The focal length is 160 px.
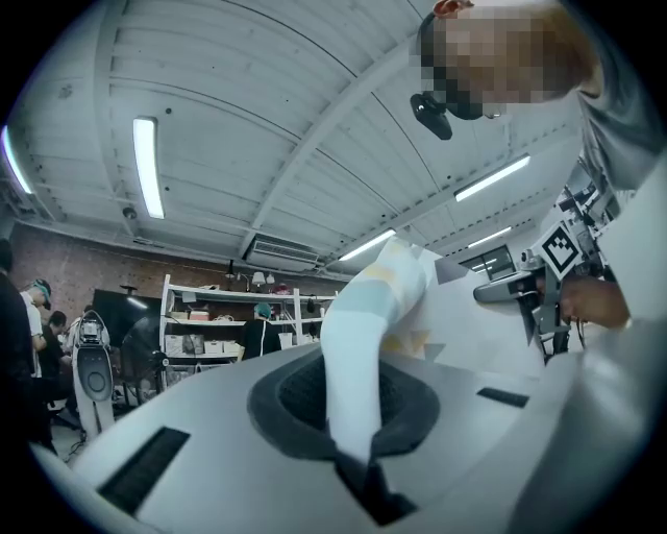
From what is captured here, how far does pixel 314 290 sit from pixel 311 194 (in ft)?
8.006

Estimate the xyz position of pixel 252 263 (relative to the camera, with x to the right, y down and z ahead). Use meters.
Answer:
(-1.647, -0.055, 2.881)

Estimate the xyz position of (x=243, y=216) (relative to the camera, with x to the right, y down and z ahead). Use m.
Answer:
(-1.377, -0.737, 2.074)

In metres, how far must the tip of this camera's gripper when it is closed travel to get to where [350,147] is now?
1.814

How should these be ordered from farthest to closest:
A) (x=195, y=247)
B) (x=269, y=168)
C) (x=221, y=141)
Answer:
1. (x=195, y=247)
2. (x=269, y=168)
3. (x=221, y=141)

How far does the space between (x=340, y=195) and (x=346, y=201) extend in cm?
16.6

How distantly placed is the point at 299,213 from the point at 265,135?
3.982ft

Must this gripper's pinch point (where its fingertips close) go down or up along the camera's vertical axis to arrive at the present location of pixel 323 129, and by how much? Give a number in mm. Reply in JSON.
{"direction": "up", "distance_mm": 1145}

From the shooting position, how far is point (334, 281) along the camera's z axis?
441.0 centimetres

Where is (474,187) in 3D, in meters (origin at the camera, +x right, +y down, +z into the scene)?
(1.729, -0.989, 1.463)

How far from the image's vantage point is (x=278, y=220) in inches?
91.50

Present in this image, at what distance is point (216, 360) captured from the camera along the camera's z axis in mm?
1617

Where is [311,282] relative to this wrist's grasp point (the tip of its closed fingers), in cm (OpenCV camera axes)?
(-63.5, 34.5, 374.1)

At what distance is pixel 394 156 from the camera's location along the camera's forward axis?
1.522m

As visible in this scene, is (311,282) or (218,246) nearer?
(218,246)

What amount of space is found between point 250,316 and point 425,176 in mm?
3625

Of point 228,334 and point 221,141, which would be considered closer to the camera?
point 221,141

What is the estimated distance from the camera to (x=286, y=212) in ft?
7.161

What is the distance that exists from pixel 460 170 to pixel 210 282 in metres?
4.351

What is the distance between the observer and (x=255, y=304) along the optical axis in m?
2.778

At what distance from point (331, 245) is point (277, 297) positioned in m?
1.579

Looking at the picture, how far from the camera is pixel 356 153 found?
146.9 cm

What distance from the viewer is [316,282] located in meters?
3.962

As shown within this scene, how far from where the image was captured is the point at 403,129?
120.8 cm

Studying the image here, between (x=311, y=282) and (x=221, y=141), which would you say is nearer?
(x=221, y=141)

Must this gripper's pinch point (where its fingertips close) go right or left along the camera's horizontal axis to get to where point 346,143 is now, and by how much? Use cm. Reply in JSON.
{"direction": "right", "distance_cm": 9.3}

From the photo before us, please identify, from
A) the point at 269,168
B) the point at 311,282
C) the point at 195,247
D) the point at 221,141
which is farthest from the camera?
the point at 311,282
